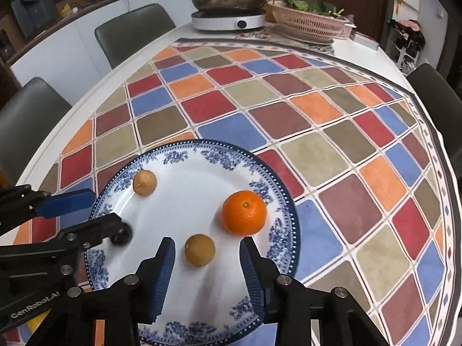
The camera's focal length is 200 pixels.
**Question:** Is the small tan fruit located at <144, 182> lost if only the right half of the frame is kept?
**Answer:** yes

**Question:** If the robot was trying to centre the small tan fruit located at <144, 182>, did its aim overshoot to the left?
**Answer:** no

